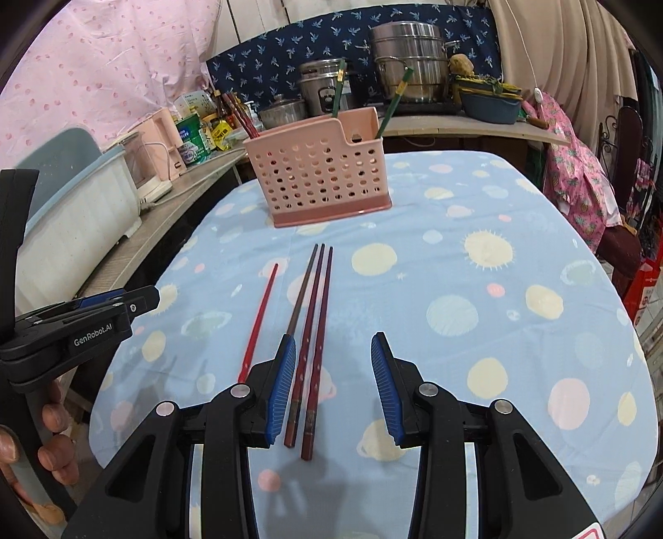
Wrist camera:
Q1. Tell me the distance from the camera to point (470, 174).
1. 399 millimeters
2. 713 millimeters
3. 125 millimeters
4. 223 millimeters
A1. 1. 399 millimeters

Q2. If I'm looking through this camera, how far away is point (188, 440)?
1. 61 millimeters
2. 99 millimeters
A2. 1. 61 millimeters

Q3. camera to point (468, 430) distance pls
1. 62 millimeters
2. 30 millimeters
A3. 1. 62 millimeters

Q4. Measure point (468, 430) to point (470, 174), straight line.
1. 465 millimeters
2. 252 millimeters
3. 857 millimeters
4. 1579 millimeters
A4. 1. 465 millimeters

Q5. Using depth, how far is point (221, 305) from point (448, 107)?
1. 424 millimeters
2. 916 millimeters
A5. 2. 916 millimeters

Q6. Check which of point (221, 305) and point (396, 388) is farther from the camera.
1. point (396, 388)
2. point (221, 305)
A6. 2. point (221, 305)

